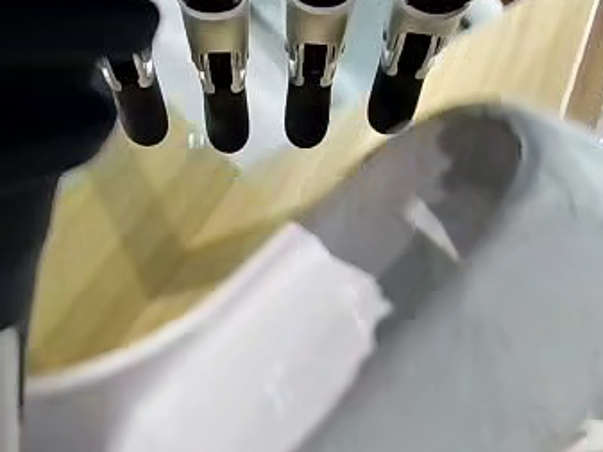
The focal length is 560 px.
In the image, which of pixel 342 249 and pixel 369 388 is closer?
pixel 369 388

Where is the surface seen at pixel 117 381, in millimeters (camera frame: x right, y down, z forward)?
(-44, 37, 132)

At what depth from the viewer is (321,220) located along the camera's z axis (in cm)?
14.5

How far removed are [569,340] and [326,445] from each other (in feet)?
0.15

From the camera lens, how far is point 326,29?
12.6 centimetres

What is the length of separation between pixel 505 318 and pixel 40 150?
8.1cm

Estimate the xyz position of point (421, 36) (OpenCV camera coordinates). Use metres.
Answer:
(0.025, -0.040, 0.123)

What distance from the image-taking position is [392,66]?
13.6 centimetres

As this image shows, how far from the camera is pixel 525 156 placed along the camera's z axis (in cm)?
11.3

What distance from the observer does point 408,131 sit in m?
0.14

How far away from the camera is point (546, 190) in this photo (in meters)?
0.11

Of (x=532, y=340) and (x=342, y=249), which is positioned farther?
(x=342, y=249)

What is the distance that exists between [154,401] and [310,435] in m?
0.04

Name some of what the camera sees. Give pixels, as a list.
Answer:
- grey slipper [446, 365]

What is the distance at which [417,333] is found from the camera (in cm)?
10.2

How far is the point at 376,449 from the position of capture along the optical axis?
9.3 cm

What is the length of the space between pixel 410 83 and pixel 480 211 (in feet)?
0.14

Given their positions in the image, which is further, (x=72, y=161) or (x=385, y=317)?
(x=385, y=317)
